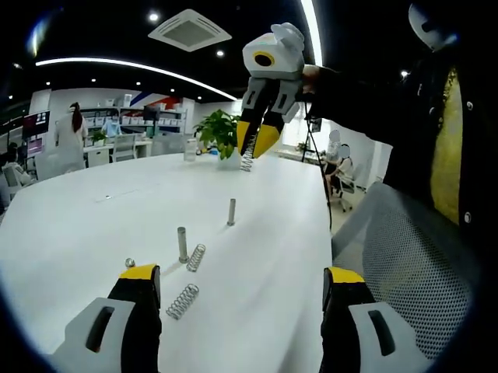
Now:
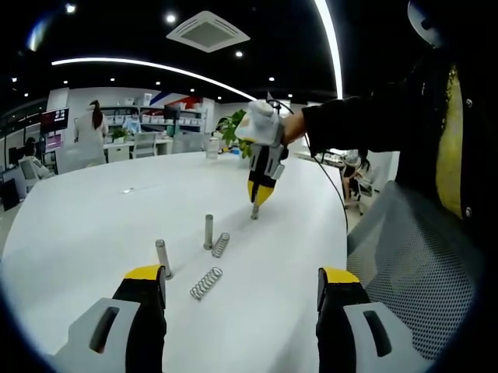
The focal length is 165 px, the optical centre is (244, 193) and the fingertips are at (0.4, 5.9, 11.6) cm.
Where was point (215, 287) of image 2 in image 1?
[192, 305]
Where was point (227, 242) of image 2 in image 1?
[203, 254]
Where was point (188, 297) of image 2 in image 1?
[165, 316]
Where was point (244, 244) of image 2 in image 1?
[221, 255]
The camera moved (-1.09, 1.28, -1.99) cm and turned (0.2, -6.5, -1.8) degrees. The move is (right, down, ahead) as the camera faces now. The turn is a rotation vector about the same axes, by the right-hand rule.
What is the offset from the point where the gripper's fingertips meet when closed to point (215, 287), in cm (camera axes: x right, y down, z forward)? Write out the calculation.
In image 1: (192, 305)
Lens distortion: too large to triangulate
Estimated depth ≈ 18.2 cm
Right of the camera ≈ -3.7 cm
Down from the camera ≈ 11.9 cm
Offset = (right, down, depth) - fingertips = (-3.7, 11.9, 18.2) - (0.4, 5.9, 11.6) = (-4.1, 6.0, 6.6) cm
Between the fingers? no
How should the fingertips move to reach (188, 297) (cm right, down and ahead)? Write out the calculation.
In image 1: (165, 316)
Lens distortion: too large to triangulate
Estimated depth ≈ 15.9 cm
Right of the camera ≈ -6.6 cm
Down from the camera ≈ 12.3 cm
Offset = (right, down, depth) - fingertips = (-6.6, 12.3, 15.9) - (0.4, 5.9, 11.6) = (-7.0, 6.4, 4.3) cm
Between the fingers? no
